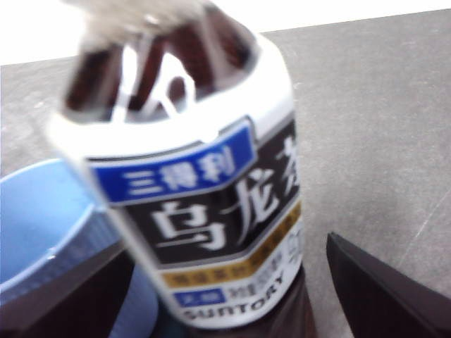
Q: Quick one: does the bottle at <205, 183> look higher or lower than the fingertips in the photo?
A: Higher
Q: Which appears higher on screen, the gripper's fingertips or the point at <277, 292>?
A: The gripper's fingertips
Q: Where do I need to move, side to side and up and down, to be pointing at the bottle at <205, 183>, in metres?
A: Left 0.01m / up 0.05m
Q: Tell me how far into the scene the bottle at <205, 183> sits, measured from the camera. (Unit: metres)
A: 0.06m
